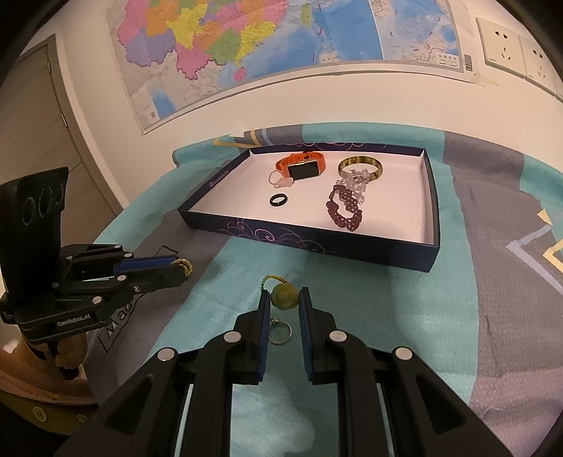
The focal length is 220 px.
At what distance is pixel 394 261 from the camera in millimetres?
157

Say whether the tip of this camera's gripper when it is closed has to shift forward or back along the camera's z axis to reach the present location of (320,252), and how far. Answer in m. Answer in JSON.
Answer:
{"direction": "forward", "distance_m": 0.063}

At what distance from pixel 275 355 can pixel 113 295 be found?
0.118 meters

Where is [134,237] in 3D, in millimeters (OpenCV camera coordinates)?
(-264, -10, 319)

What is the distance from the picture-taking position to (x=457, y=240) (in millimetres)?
157

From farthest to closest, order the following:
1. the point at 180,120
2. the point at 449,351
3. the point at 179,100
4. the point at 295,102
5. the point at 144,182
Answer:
the point at 144,182 → the point at 180,120 → the point at 179,100 → the point at 295,102 → the point at 449,351

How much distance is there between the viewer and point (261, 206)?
0.268 metres

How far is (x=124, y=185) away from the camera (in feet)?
3.333

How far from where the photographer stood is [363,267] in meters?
0.170

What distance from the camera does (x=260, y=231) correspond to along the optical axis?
0.210 meters

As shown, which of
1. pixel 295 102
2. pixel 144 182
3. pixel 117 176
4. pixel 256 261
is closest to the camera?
pixel 256 261

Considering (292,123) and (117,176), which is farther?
(117,176)

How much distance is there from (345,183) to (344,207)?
0.114ft

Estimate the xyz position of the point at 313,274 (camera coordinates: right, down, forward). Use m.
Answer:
(0.026, 0.027, 0.180)

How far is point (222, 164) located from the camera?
42.7cm

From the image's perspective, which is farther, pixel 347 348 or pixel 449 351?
pixel 449 351

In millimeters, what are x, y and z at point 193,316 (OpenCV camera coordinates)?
(-82, 67, 178)

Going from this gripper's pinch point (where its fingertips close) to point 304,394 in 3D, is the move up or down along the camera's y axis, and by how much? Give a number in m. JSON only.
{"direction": "down", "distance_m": 0.060}

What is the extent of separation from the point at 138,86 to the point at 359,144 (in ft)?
2.340

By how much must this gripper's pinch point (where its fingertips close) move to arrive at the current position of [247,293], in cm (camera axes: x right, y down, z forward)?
(-3.2, 0.8, 5.4)

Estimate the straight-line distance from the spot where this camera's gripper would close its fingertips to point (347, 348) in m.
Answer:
0.063

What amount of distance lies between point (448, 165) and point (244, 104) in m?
0.403

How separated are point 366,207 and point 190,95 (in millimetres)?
507

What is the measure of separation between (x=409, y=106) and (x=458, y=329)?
0.328m

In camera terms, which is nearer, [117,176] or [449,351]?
[449,351]

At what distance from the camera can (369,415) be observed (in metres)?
0.042

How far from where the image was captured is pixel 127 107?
0.534 meters
